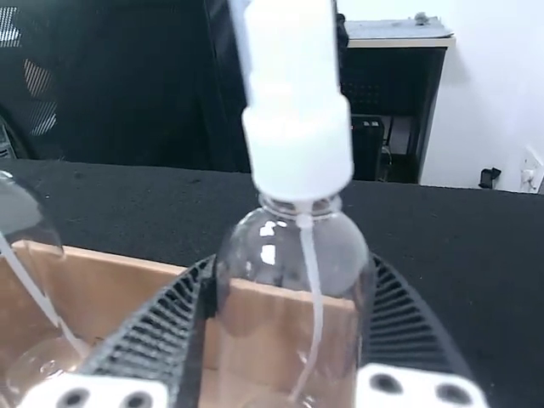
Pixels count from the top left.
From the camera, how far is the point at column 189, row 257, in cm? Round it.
23 centimetres
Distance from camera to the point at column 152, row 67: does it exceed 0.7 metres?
no
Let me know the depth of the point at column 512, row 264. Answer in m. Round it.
0.22 metres
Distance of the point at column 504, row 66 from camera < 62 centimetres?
no
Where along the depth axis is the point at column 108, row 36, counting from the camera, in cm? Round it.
48 centimetres
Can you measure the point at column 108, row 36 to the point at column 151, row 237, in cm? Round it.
35 centimetres
